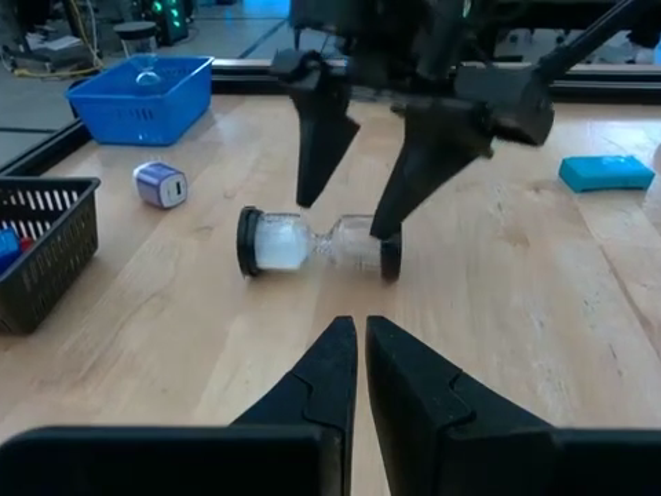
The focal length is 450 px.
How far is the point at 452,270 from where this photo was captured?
11.78 inches

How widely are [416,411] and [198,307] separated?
0.228 m

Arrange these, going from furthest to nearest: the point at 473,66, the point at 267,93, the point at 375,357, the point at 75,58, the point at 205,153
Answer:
the point at 75,58 → the point at 267,93 → the point at 205,153 → the point at 473,66 → the point at 375,357

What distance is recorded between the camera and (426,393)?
0.068 meters

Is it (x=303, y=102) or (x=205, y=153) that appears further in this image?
(x=205, y=153)

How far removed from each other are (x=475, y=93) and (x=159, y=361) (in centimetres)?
21.2

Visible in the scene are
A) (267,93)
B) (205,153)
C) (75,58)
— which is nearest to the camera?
(205,153)

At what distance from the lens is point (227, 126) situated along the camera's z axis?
0.513 m

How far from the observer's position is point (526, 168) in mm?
412

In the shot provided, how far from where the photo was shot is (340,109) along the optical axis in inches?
11.86

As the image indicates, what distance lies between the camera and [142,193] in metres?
0.367

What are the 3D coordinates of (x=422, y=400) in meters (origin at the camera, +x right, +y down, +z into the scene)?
(0.013, 0.022, 0.066)

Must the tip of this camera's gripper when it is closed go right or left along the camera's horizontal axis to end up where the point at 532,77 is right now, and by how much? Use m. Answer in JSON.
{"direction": "right", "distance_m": 0.083}

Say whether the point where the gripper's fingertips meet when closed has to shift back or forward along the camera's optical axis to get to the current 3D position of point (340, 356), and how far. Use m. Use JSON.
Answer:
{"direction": "back", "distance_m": 0.029}

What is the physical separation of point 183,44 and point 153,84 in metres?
3.869

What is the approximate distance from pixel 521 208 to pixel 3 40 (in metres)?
4.445

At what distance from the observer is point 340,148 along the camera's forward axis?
1.016 ft

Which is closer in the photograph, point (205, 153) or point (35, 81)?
point (205, 153)

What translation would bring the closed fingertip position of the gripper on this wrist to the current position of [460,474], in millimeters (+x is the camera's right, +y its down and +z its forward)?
(9, 7, -56)

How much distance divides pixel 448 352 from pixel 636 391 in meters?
0.091

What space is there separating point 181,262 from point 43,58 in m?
4.026

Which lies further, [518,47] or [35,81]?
[35,81]

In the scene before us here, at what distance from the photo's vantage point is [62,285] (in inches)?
10.92

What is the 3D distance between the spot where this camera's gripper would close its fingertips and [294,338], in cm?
15.0

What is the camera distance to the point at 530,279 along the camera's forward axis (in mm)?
292

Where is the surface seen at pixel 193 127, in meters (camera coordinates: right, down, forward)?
(-0.159, -0.139, 0.512)

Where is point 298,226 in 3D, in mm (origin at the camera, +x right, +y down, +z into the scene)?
(-21, -13, 283)
